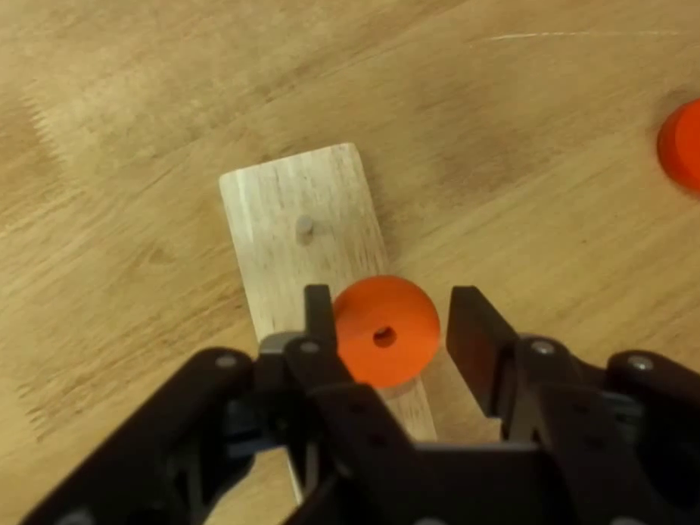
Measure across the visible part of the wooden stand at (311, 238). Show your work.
Physical size ≈ 5.4 cm
Edge pixels: (237, 258), (377, 221)
Size in the image = sqrt((377 - 237)^2 + (258 - 221)^2) = 145 px
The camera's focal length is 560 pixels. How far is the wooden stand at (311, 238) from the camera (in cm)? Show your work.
Distance = focal length * physical size / size in the image = 560 * 5.4 / 145 = 20.9 cm
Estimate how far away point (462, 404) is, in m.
0.212
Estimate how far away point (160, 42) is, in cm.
22.4
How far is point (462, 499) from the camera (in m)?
0.080
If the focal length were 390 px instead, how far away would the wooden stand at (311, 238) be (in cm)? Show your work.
Distance = focal length * physical size / size in the image = 390 * 5.4 / 145 = 14.5 cm
